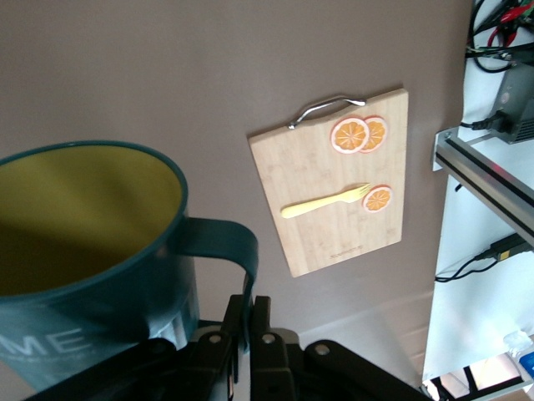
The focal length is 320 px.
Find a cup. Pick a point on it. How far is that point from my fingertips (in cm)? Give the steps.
Where the fingertips would meet: pixel (249, 326), depth: about 16.4 cm
Cup: pixel (101, 238), depth: about 16.6 cm
Ahead = object depth - fingertip depth = 16.6 - 16.4 = 0.2 cm
Right of the fingertips: about -7.7 cm
Down from the fingertips: about -4.5 cm
Straight-line distance = sqrt(ahead^2 + right^2 + down^2) = sqrt(0.2^2 + (-7.7)^2 + (-4.5)^2) = 8.9 cm
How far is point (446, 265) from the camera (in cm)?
80.8
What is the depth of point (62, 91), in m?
0.373
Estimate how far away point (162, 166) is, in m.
0.133
